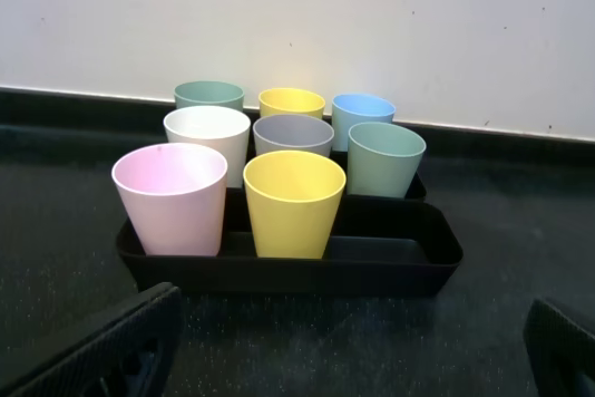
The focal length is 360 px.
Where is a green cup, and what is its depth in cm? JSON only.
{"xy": [381, 135], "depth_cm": 39.8}
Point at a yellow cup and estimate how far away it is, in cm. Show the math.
Pixel: (294, 178)
Endpoints: (292, 256), (295, 150)
Span in the image = √((295 − 292)² + (256 − 150)²) = 106 px
True span ≈ 8.9 cm
Depth = focal length × true span ÷ span in the image = 360 × 8.9 ÷ 106 = 30.2 cm
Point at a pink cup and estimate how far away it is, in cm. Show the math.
Pixel: (171, 174)
Endpoints: (169, 143), (169, 254)
Span in the image = 254 − 143 = 111 px
True span ≈ 8.7 cm
Depth = focal length × true span ÷ span in the image = 360 × 8.7 ÷ 111 = 28.2 cm
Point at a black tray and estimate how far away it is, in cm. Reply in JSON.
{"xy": [393, 251], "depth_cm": 34.9}
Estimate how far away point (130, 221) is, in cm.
26.2
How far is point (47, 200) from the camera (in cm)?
35.2
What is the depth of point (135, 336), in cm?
8.5
